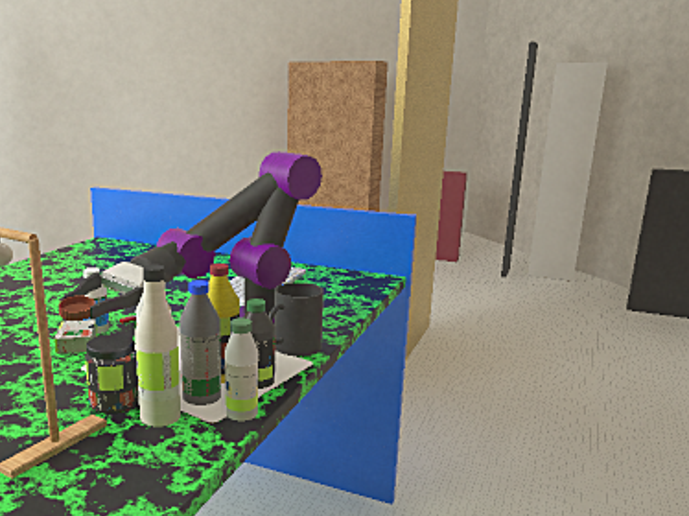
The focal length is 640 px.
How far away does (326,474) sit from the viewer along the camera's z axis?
1.908 metres

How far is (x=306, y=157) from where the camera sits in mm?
1215

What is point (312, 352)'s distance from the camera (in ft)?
3.831

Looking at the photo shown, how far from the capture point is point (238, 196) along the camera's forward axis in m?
1.234

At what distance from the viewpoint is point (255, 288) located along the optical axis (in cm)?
123.1

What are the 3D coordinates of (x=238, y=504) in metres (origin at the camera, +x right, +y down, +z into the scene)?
(-0.306, 0.710, 1.795)

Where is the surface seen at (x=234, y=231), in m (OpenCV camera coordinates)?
(-0.216, -0.052, 1.239)

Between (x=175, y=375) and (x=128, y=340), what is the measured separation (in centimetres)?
10.3

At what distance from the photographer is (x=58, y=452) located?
801 mm

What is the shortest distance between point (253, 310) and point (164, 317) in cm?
17.5

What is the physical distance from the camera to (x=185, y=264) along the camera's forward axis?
1.210 m

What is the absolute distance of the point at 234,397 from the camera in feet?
2.991

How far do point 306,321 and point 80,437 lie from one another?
44.9cm

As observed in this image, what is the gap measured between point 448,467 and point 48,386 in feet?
5.076

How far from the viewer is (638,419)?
8.108 ft

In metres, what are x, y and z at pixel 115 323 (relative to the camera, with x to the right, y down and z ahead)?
(-0.474, 0.135, 1.269)
